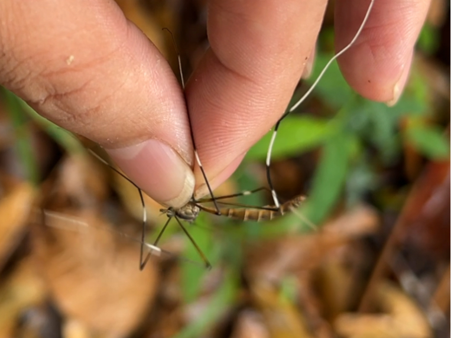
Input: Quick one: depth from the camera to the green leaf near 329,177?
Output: 203 millimetres
